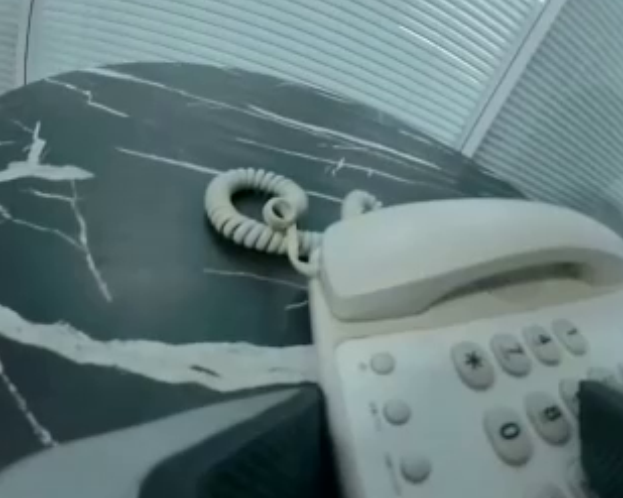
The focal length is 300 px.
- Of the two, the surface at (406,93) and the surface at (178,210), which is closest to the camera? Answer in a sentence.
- Of the surface at (406,93) and the surface at (178,210), the lower depth value goes to the surface at (178,210).
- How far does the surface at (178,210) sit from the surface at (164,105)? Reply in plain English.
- Straight-line distance, the surface at (164,105) to the surface at (178,210): 186 mm.
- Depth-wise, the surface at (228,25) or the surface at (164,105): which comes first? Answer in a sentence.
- Depth-wise, of the surface at (228,25) and the surface at (164,105), the nearer is the surface at (164,105).
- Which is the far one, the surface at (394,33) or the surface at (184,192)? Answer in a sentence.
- In terms of distance to the camera, between the surface at (394,33) and the surface at (184,192) the larger belongs to the surface at (394,33).
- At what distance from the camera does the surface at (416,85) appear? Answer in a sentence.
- The depth of the surface at (416,85) is 631 mm.
